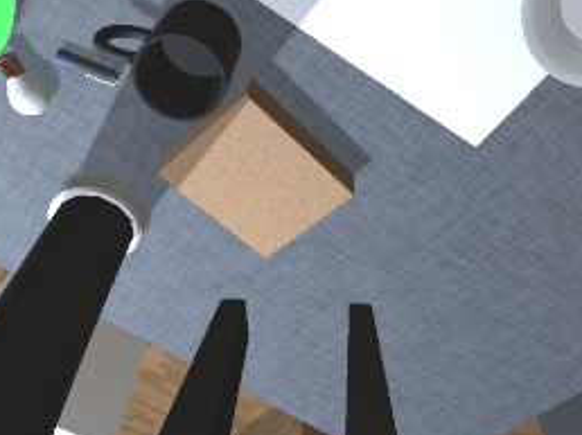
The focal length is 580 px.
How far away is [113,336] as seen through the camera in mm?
1563

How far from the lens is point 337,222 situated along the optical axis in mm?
587

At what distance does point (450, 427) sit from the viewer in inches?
31.11

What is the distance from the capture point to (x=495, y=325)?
2.178ft

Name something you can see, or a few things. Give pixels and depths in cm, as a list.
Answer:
- box (258, 170): 51.4 cm
